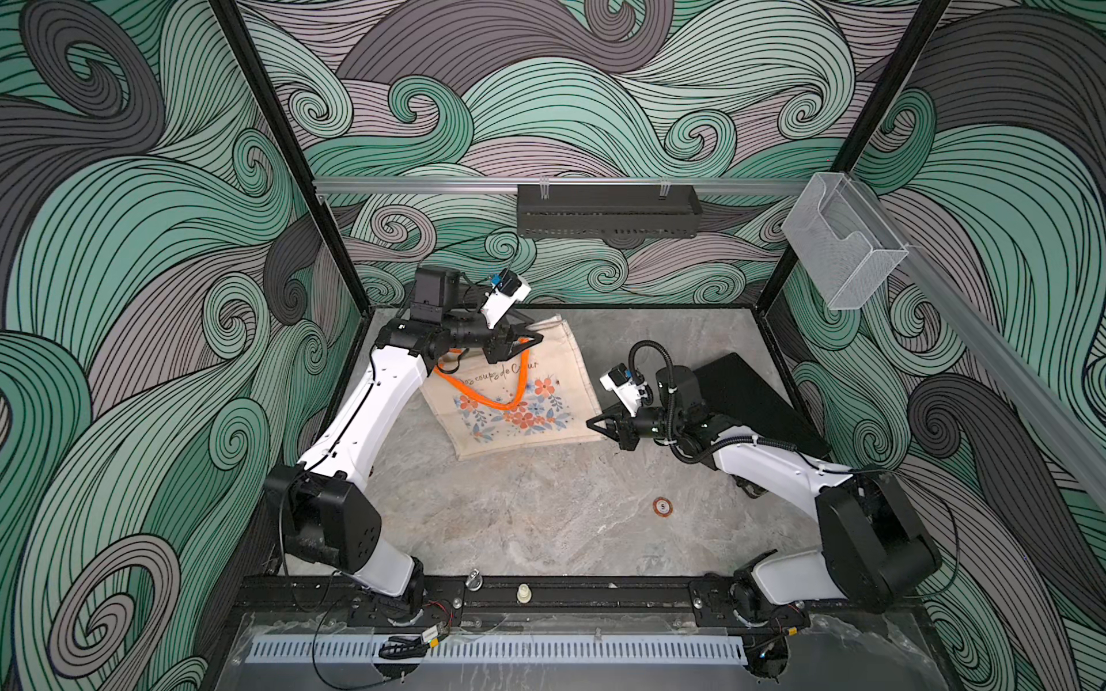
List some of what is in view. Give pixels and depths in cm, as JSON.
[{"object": "white slotted cable duct", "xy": [428, 649], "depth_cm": 70.8}, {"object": "cream round knob", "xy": [525, 595], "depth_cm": 72.6}, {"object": "clear round knob", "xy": [475, 582], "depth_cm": 75.1}]
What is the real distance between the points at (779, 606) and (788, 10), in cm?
97.9
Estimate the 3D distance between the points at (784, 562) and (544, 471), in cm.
47.5
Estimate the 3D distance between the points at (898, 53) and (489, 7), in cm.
75.0
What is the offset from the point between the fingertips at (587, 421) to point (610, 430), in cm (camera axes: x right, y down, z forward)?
4.2, 1.2, -2.5
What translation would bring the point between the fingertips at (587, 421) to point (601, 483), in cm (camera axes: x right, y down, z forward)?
3.8, 14.6, 7.1
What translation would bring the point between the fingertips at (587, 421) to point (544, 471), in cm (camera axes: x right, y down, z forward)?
-8.4, 12.7, 9.2
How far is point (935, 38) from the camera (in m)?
0.733
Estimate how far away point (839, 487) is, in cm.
46.5
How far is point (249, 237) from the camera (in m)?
0.799
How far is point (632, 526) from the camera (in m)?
0.844
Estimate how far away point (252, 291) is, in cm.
81.0
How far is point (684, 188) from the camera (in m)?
0.955
